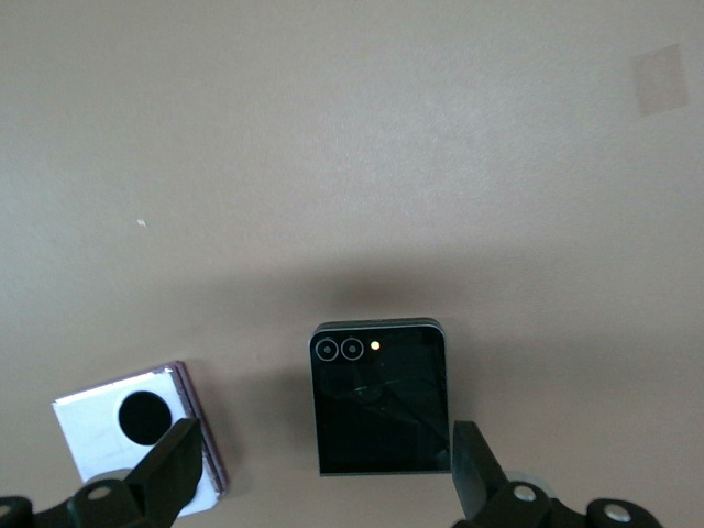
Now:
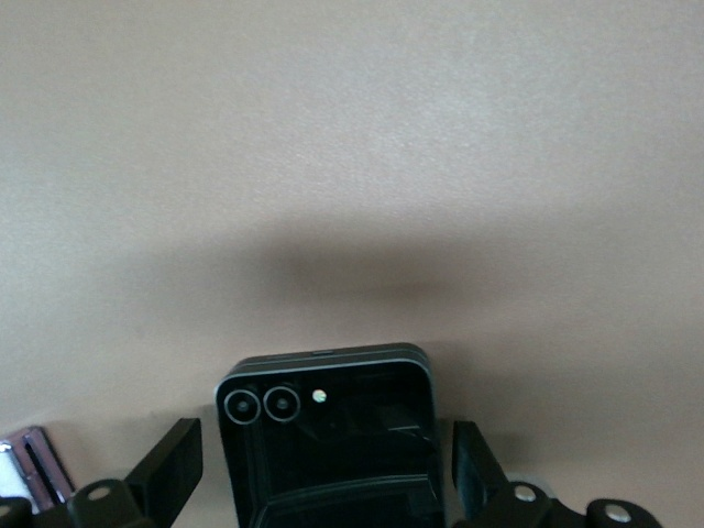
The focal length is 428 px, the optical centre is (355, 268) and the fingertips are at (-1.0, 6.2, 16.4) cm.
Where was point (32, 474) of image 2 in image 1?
[182, 390]
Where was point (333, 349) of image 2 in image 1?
[383, 319]
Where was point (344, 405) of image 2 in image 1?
[391, 352]
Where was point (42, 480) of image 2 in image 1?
[186, 394]
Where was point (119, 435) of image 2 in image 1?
[234, 370]
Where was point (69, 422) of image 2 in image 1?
[202, 360]
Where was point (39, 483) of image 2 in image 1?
[185, 395]
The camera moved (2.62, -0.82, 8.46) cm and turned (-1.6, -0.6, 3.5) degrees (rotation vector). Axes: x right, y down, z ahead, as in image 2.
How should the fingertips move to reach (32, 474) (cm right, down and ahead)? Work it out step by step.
In image 1: (182, 390)
Lens distortion: small
With the camera's turn undone = (182, 390) rotated by (1.6, 0.6, -3.5) degrees = (196, 387)
Shift in x = 196 − 32 = 164 px
Pixels from centre = 196 − 355 = -159 px
Depth = (focal length × move right − pixels from centre × move ahead) / shift = (428 × 2.62 − (-159) × 8.46) / 164 = (1121.36 − (-1345.14)) / 164 = 2466.5 / 164 = 15.0 cm
Right of the camera = (x − centre x) × depth / focal length = (32 − 355) × 15.0 / 428 = -11.3 cm
Down from the camera = (y − centre y) × depth / focal length = (474 − 268) × 15.0 / 428 = 7.2 cm
Offset = (right, down, depth) − fingertips = (-11.3, 7.2, 15.0) − (-1.0, 6.2, 16.4) = (-10.3, 1.0, -1.4) cm
Between the fingers? no
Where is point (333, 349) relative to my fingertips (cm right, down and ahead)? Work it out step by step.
In image 1: (383, 319)
Lens distortion: small
With the camera's turn undone = (383, 319) rotated by (1.6, 0.6, -3.5) degrees = (390, 305)
Shift in x = 390 − 333 = 57 px
Pixels from centre = 390 − 355 = 35 px
Depth = (focal length × move right − pixels from centre × move ahead) / shift = (428 × 2.62 − 35 × 8.46) / 57 = (1121.36 − 296.1) / 57 = 825.26 / 57 = 14.5 cm
Right of the camera = (x − centre x) × depth / focal length = (333 − 355) × 14.5 / 428 = -0.7 cm
Down from the camera = (y − centre y) × depth / focal length = (349 − 268) × 14.5 / 428 = 2.7 cm
Offset = (right, down, depth) − fingertips = (-0.7, 2.7, 14.5) − (-1.0, 6.2, 16.4) = (0.3, -3.5, -1.9) cm
Between the fingers? no
